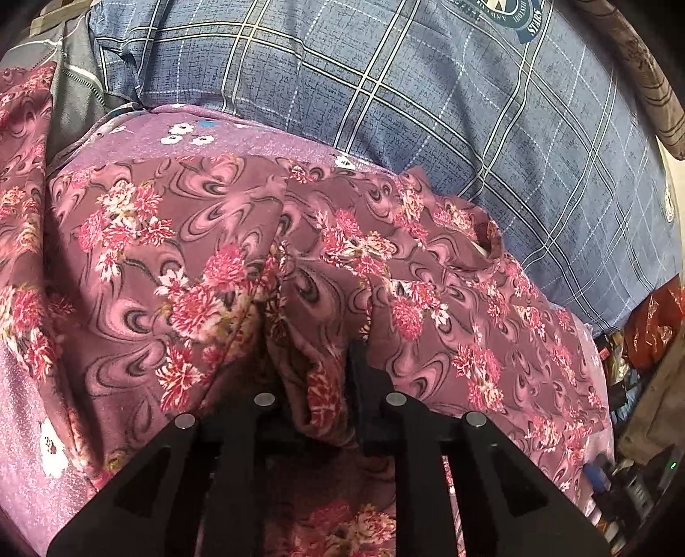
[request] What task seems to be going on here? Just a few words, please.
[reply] Handling or folding a garment
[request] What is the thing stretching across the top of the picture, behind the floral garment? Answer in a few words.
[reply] Blue plaid fabric
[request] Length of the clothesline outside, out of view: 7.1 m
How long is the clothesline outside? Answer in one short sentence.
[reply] The clothesline outside is 7.1 m long.
[request] Would you say the blue plaid cloth at (x=428, y=107) or the point at (x=289, y=387) is farther from the camera?
[reply] The blue plaid cloth at (x=428, y=107) is farther.
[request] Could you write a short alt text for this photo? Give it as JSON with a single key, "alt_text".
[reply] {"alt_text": "Black gripper jaws over a dusky pink floral garment, with blue plaid fabric behind it"}
[request] Estimate the distance between the camera and the point at (x=381, y=202).
[reply] About 19.1 cm.
